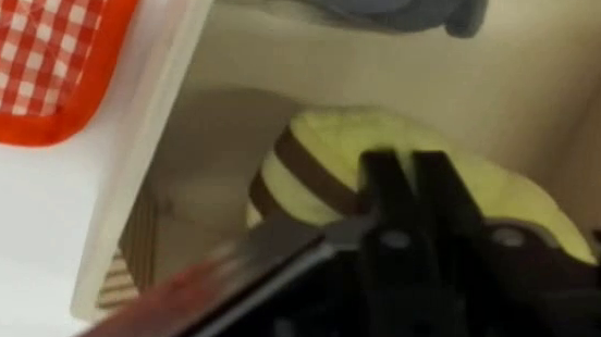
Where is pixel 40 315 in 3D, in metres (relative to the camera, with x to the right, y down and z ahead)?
(-0.080, 0.046, 0.247)

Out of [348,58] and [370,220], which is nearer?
[370,220]

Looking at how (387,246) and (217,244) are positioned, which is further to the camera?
(217,244)

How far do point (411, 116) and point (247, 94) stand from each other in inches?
1.91

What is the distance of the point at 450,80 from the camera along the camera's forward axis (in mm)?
232

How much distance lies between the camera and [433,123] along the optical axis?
0.775 ft

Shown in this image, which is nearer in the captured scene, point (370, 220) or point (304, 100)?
point (370, 220)

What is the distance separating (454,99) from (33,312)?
0.144 m

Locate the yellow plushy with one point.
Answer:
(328, 133)

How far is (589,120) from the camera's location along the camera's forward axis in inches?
9.22

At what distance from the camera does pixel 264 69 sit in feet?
0.731

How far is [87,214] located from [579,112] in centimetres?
14.9

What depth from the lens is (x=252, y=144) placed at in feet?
0.757

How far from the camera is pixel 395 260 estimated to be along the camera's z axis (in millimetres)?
116

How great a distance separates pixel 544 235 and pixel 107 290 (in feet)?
0.316

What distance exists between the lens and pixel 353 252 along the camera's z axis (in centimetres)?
12.0

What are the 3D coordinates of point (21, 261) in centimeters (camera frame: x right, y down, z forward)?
(-8.4, 2.8, 24.0)

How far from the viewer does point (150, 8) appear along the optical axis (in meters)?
0.213
